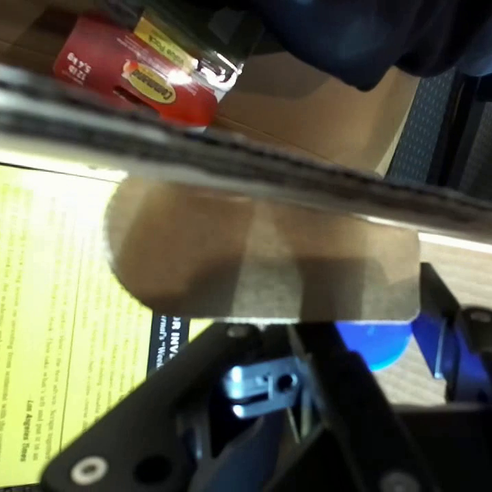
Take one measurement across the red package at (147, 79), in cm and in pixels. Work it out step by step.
True span ≈ 9.8 cm
Edge pixels: (66, 42), (215, 110)
Span in pixels = √((215 - 66)² + (110 - 42)²) = 164 px
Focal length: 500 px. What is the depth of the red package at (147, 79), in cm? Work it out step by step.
Distance from the camera = focal length × true span / span in pixels = 500 × 9.8 / 164 = 29.9 cm
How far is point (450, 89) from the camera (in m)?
1.33
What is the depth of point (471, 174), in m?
1.49
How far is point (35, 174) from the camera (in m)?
0.22
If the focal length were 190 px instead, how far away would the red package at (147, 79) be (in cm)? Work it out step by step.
Distance from the camera = focal length × true span / span in pixels = 190 × 9.8 / 164 = 11.4 cm
